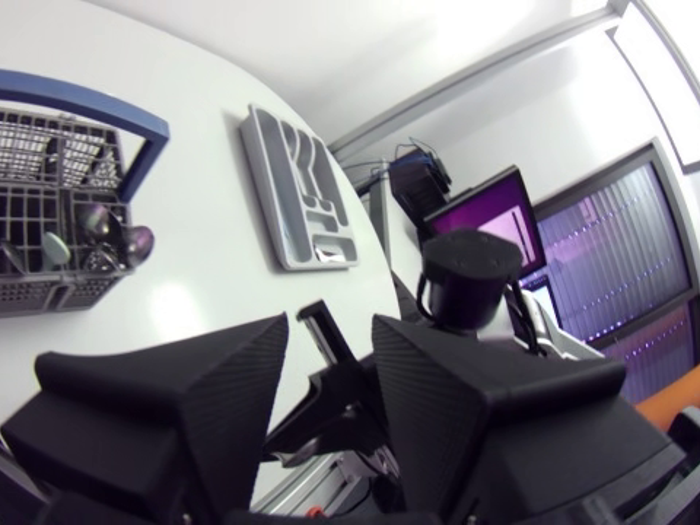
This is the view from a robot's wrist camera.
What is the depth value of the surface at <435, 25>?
0.860 m
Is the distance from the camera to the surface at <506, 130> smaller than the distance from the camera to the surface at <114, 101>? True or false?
false
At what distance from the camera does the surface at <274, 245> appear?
0.580 m
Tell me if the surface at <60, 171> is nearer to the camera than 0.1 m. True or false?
false
